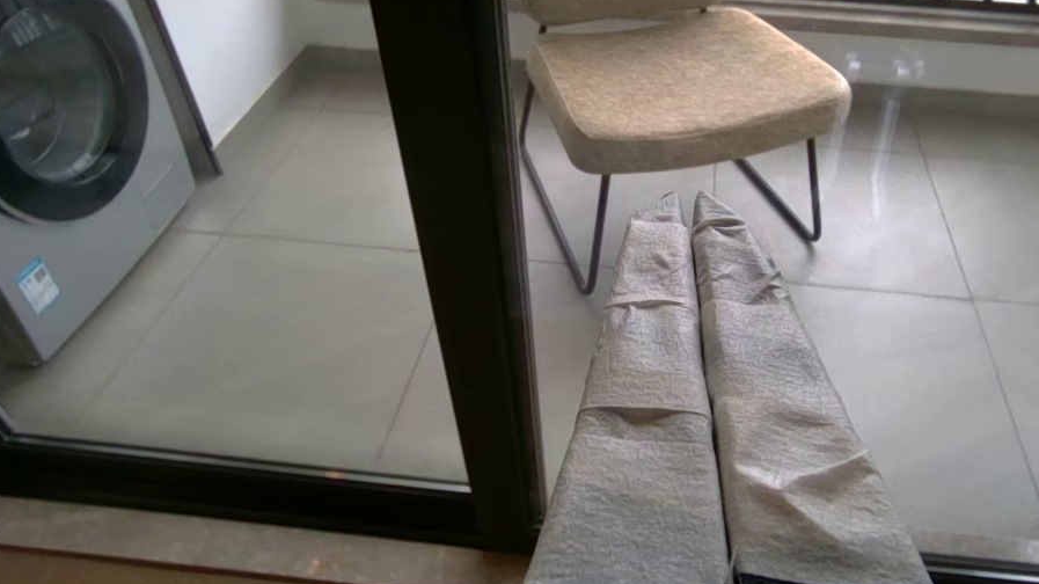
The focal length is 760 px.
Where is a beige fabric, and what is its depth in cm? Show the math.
Location: (696, 90)
Opposite edges: (549, 110), (831, 68)
Size in the image = sqrt((831 - 549)^2 + (110 - 68)^2) = 285 px
Real size ≈ 62.9 cm
Distance from the camera = focal length * real size / size in the image = 760 * 62.9 / 285 = 167.7 cm
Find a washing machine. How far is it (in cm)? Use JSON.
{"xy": [27, 123], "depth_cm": 136.8}
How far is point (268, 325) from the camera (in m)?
1.649
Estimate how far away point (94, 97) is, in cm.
151.7
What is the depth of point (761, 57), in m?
1.712
